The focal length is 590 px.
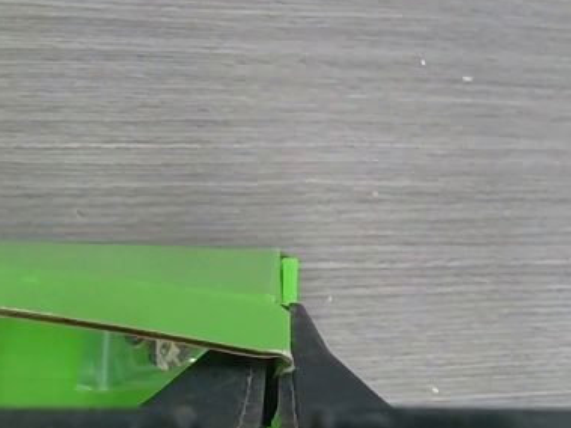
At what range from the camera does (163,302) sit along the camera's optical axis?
0.106 metres

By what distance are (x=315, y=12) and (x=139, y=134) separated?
0.099m

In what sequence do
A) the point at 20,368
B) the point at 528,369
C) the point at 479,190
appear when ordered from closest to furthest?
the point at 20,368
the point at 528,369
the point at 479,190

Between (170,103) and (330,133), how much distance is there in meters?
0.068

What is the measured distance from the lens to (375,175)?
25.0cm

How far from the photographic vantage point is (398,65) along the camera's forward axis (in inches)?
10.61

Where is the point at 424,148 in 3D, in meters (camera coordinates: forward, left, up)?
(0.257, -0.060, 0.028)

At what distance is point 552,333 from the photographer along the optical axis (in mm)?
236

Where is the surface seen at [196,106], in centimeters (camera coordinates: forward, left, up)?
(25.0, 3.7, 4.5)

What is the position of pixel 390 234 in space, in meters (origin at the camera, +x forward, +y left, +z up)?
(0.242, -0.043, -0.008)

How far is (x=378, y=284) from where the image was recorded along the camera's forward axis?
234 mm

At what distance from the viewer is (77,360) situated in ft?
0.675

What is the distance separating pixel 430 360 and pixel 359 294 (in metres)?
0.037

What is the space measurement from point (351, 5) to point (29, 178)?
0.161m

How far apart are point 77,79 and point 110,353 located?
11.5 centimetres

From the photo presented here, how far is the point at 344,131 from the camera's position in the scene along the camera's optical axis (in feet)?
0.835

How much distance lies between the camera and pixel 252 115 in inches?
9.91

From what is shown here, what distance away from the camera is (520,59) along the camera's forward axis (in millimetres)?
280

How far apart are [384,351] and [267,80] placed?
0.124 meters

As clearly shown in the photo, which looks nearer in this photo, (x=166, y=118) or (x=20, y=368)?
(x=20, y=368)

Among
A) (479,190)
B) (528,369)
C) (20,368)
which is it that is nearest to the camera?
(20,368)

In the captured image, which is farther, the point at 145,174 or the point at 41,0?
the point at 41,0

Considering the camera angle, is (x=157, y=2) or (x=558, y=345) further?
(x=157, y=2)
